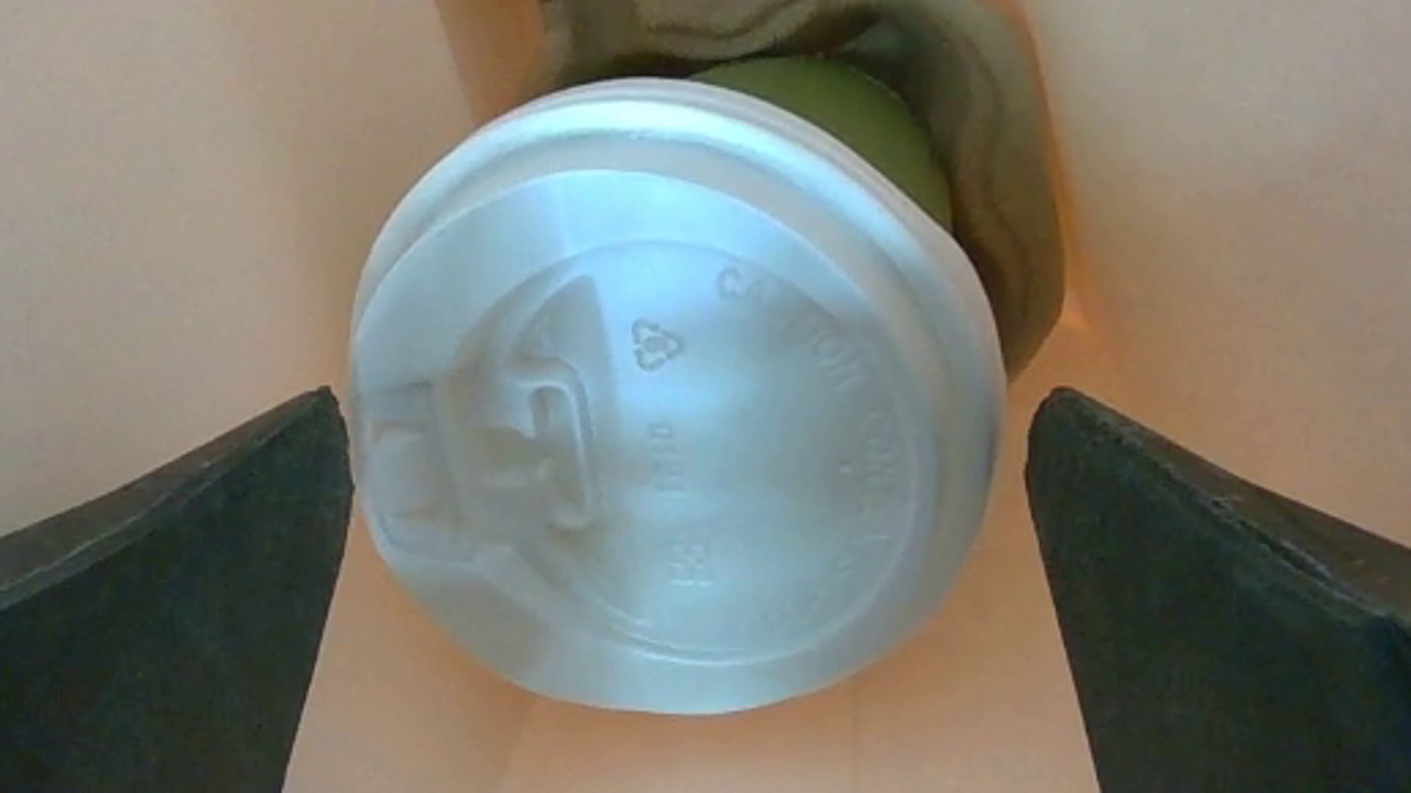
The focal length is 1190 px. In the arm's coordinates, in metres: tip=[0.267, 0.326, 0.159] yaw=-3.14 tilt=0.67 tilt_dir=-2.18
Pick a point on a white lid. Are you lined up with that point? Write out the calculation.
White lid: at (687, 392)
Going straight down, the gripper lands at: (685, 410)
Offset right in the image: about -0.006 m
Offset up in the image: about 0.011 m
Image right, in the arm's axes = (cos(yaw), sin(yaw)) = (cos(-3.14), sin(-3.14)) = (-1.000, -0.002)
Image up, in the arm's axes = (-sin(yaw), cos(yaw)) = (0.002, -1.000)
Move = offset right * image right + offset up * image up = -0.006 * (-1.000, -0.002) + 0.011 * (0.002, -1.000) = (0.006, -0.011) m
New position = tip + move = (0.267, 0.326) + (0.006, -0.011) = (0.273, 0.315) m
Distance to move = sqrt(0.006^2 + (-0.011)^2) = 0.013 m
Lined up (within 0.02 m)? 0.013 < 0.02, so yes
